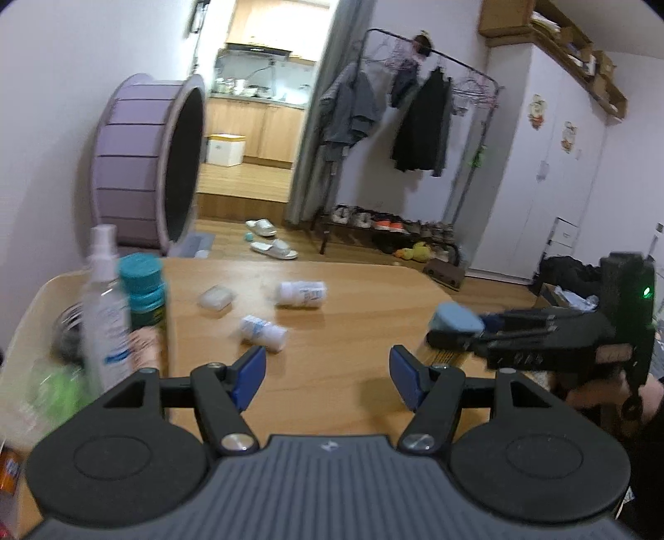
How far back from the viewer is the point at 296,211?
2024mm

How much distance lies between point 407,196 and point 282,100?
86.94 inches

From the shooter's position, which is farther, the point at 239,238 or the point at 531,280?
the point at 531,280

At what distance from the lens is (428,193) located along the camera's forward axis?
2194 millimetres

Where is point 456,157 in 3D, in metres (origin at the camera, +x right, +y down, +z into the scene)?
(0.979, -0.929, 2.090)

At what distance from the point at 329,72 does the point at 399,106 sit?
1.636ft

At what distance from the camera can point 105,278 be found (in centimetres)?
17.3

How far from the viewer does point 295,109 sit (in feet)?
10.022

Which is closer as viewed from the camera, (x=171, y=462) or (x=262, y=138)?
(x=171, y=462)

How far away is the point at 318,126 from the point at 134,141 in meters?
1.217

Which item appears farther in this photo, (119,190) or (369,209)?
(369,209)

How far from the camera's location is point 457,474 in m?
0.049

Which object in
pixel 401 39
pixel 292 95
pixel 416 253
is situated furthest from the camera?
pixel 292 95

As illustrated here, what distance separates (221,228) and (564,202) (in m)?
2.648

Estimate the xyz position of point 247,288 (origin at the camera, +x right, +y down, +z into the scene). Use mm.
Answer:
(-111, 12, 417)

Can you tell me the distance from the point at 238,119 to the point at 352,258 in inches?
89.65

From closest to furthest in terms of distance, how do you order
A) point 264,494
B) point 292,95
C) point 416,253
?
point 264,494 < point 416,253 < point 292,95

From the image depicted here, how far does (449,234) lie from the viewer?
2155 mm

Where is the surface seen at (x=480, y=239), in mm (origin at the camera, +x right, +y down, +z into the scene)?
(1055, -271, 1953)

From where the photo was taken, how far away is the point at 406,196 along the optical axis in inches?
85.49

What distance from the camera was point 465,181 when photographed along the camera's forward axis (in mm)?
2074

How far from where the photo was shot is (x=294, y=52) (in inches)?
112.73

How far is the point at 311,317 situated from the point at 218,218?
1877 mm
